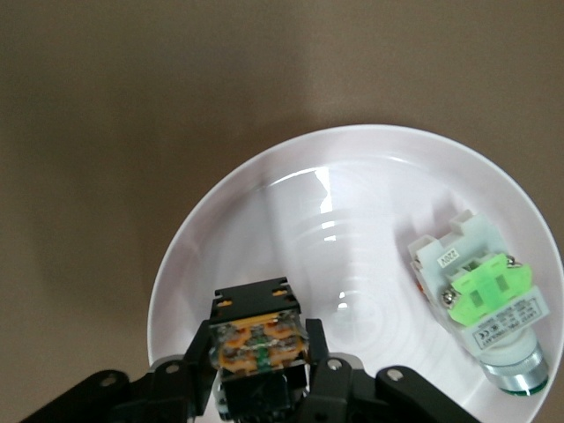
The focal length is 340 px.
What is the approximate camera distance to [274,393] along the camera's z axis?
0.403ft

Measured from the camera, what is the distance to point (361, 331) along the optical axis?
0.166m

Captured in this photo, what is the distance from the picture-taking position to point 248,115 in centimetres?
14.8

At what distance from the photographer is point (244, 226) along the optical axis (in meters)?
0.152

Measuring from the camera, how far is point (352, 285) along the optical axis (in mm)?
161

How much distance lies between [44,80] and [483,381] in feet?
0.804

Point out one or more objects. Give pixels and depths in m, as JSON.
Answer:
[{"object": "orange switch", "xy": [261, 339], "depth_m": 0.125}, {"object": "plate", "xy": [352, 167], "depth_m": 0.149}]

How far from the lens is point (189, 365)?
0.119 m

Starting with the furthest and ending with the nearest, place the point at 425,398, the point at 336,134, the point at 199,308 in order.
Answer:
the point at 199,308 → the point at 336,134 → the point at 425,398

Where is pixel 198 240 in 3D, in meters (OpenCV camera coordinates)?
(-0.037, 0.012, 0.146)

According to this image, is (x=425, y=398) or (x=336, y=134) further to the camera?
(x=336, y=134)

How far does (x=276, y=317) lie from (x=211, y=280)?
4.1 centimetres

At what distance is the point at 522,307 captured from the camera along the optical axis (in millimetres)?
136

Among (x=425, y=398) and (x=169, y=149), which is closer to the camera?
(x=425, y=398)

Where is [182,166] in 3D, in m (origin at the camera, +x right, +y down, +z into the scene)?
(-0.045, -0.020, 0.150)

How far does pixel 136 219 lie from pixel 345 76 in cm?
11.2

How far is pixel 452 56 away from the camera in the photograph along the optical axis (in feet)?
0.487

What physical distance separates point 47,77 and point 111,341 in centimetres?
12.1
